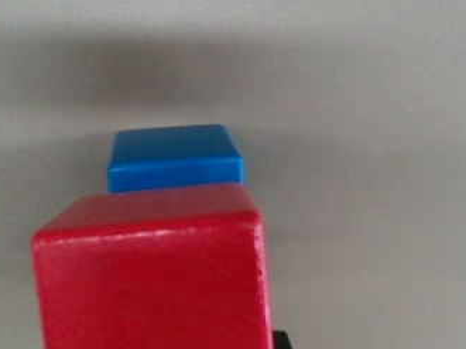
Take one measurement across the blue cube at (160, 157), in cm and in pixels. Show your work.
True span ~ 4.7 cm
Edge pixels: (109, 162), (237, 152)
Span in pixels = sqrt((237 - 109)**2 + (162 - 152)**2) = 128 px
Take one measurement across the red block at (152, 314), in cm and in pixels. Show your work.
True span ~ 5.0 cm
Edge pixels: (43, 326), (267, 302)
Span in pixels = sqrt((267 - 43)**2 + (326 - 302)**2) = 225 px
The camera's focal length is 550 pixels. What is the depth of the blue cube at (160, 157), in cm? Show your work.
Distance = focal length * true span / span in pixels = 550 * 4.7 / 128 = 20.2 cm
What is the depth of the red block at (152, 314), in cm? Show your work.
Distance = focal length * true span / span in pixels = 550 * 5.0 / 225 = 12.2 cm
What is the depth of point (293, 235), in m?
0.264
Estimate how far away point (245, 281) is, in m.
0.119
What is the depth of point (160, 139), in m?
0.226
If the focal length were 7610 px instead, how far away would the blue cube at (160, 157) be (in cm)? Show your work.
Distance = focal length * true span / span in pixels = 7610 * 4.7 / 128 = 279.4 cm
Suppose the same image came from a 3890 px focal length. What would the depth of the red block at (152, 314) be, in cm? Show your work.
Distance = focal length * true span / span in pixels = 3890 * 5.0 / 225 = 86.4 cm
